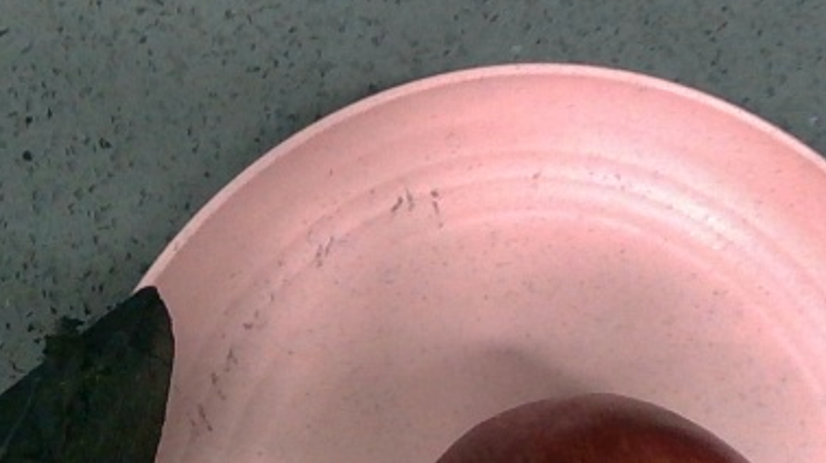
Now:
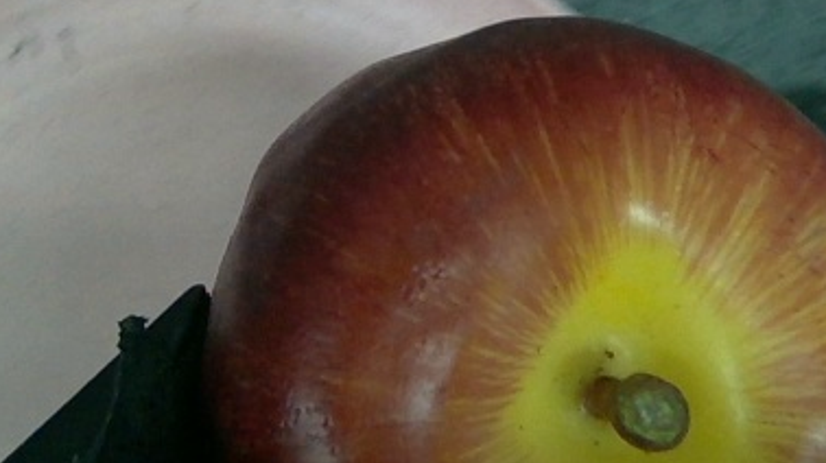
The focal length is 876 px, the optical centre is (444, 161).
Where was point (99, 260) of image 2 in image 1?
[450, 391]
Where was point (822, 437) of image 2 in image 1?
moved
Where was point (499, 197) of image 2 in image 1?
moved
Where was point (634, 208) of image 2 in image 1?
moved
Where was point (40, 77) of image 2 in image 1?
[411, 228]
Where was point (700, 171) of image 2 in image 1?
moved
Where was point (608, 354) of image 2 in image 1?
moved
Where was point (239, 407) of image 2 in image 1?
on the gripper
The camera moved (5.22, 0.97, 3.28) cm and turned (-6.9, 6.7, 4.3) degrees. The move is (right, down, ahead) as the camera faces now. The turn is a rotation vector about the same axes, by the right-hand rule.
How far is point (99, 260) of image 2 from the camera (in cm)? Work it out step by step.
Match in image 1: (450, 391)
Lens distortion: small
With the camera's turn undone = (450, 391) rotated by (6.9, -6.7, -4.3) degrees = (361, 285)
Parallax in x = 361 - 99 = 262 px
Pixels from centre = 361 - 444 = -83 px
Depth = (focal length · move right - pixels from centre · move ahead) / parallax = (876 · 5.22 - (-83) · 3.28) / 262 = (4572.72 - (-272.24)) / 262 = 4844.96 / 262 = 18.5 cm
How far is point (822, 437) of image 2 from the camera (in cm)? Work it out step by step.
Match in image 1: it moved, so can't triangulate
Estimated depth ≈ 7.4 cm
